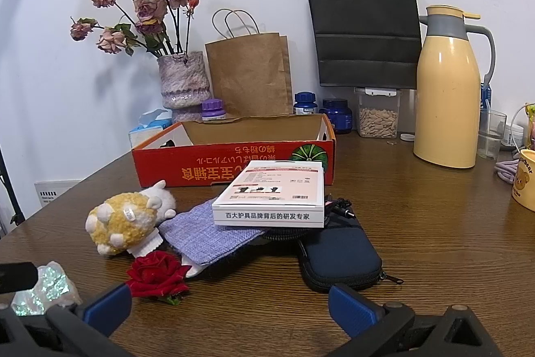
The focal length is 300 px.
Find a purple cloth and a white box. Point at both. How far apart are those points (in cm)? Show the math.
Purple cloth: pixel (192, 231), depth ≈ 29.7 cm
White box: pixel (271, 192), depth ≈ 27.0 cm
Offset in the image plane ≈ 8.3 cm
Depth offset = 29.7 - 27.0 = 2.7 cm
Straight-line distance = √(offset in the image plane² + depth offset²) = √(8.3² + 2.7²) = 8.7 cm
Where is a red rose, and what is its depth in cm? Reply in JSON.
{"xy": [156, 273], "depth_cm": 25.0}
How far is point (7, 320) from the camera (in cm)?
6.3
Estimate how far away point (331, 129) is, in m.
0.456
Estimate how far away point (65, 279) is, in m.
0.217
